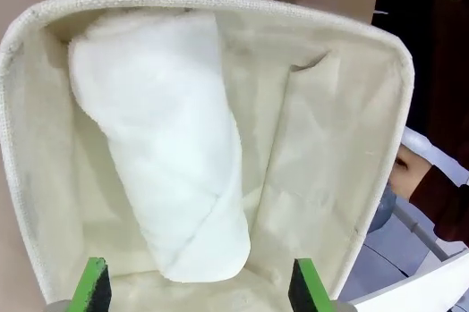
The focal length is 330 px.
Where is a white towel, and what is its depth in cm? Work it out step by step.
Pixel: (168, 163)
Edges: (112, 158), (238, 133)
Span in the image = √((238 − 112)² + (158 − 133)²) = 128 px
Real span ≈ 7.5 cm
Depth = focal length × real span ÷ span in the image = 330 × 7.5 ÷ 128 = 19.3 cm
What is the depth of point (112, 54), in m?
0.143
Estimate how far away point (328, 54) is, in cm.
22.3
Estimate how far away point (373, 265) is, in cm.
176.9
